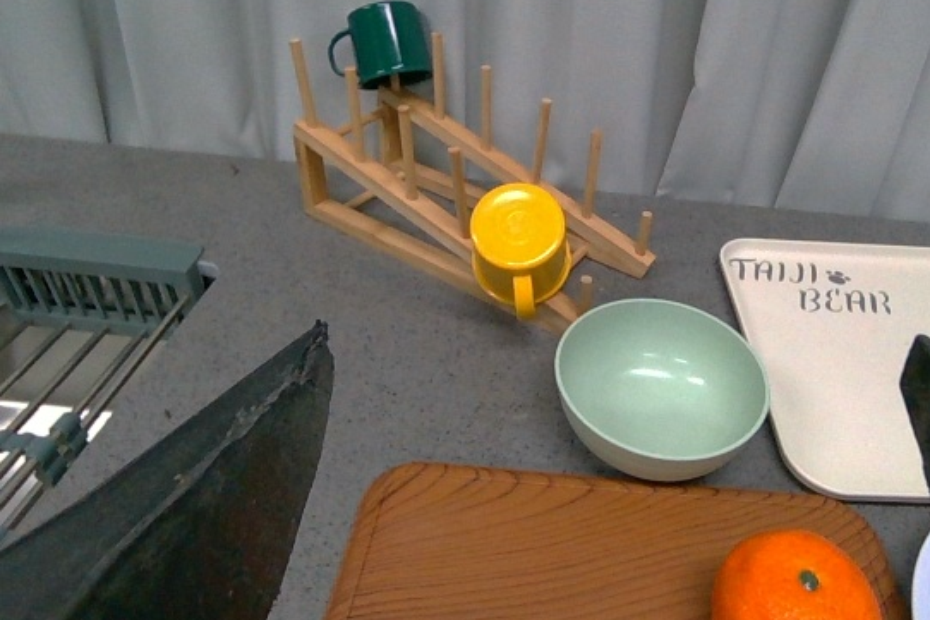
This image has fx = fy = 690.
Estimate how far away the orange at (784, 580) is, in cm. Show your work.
True size: about 6.8 cm
Endpoints: (716, 580), (867, 580)
Size in pixels = 867 - 716 = 151 px
Distance = focal length * true size / size in pixels = 690 * 6.8 / 151 = 31.1 cm
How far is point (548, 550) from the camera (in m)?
0.377
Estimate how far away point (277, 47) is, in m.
0.685
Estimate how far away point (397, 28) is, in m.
0.637
